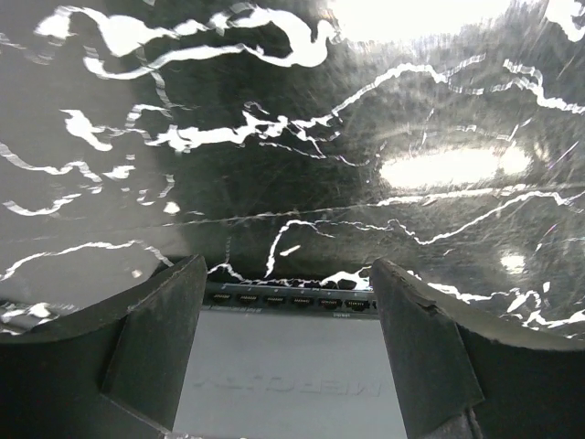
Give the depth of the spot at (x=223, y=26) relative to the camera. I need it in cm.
14.6 cm.
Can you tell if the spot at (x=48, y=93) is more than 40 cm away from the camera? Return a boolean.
False
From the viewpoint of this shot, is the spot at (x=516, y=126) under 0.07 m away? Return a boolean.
False
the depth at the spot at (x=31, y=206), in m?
Somewhere near 0.187 m.
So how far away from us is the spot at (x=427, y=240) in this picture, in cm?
Approximately 18.4 cm.
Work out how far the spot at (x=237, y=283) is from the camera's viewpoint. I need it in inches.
Its depth is about 7.9 in.
